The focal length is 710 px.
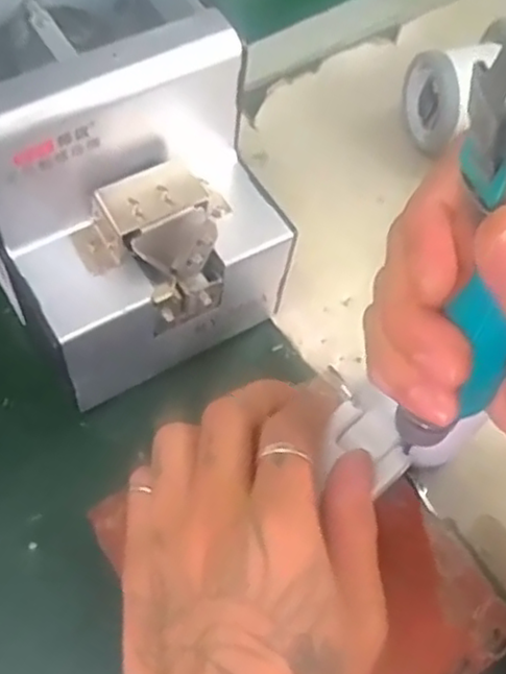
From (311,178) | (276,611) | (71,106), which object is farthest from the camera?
(311,178)

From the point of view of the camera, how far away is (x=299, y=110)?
482 millimetres

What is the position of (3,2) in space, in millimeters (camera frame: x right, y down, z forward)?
(-112, -149, 325)

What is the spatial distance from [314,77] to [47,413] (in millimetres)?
295

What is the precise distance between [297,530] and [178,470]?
0.06m

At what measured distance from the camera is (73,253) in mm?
320

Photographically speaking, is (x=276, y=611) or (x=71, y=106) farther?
(x=71, y=106)

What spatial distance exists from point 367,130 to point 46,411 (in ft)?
0.93

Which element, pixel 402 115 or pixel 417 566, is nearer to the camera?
pixel 417 566

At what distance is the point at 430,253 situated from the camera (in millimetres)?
209

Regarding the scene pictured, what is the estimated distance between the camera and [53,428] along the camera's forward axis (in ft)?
1.18

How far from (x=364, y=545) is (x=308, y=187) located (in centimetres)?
26.1

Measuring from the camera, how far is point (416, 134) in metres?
0.48

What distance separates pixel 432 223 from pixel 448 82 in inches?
10.54

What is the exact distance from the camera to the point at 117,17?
0.36 metres

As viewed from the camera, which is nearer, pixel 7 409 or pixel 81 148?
pixel 81 148

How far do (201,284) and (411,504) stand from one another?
0.451 ft

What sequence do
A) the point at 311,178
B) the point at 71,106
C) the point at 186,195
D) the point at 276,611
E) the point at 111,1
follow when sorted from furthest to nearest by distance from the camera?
1. the point at 311,178
2. the point at 111,1
3. the point at 186,195
4. the point at 71,106
5. the point at 276,611

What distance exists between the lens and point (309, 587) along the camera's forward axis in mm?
237

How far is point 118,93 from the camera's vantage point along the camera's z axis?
29.1 cm

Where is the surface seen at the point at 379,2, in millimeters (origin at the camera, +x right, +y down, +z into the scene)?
(95, -251, 562)

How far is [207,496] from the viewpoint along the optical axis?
25.8 cm

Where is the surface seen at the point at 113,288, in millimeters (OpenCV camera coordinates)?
(-63, -21, 318)
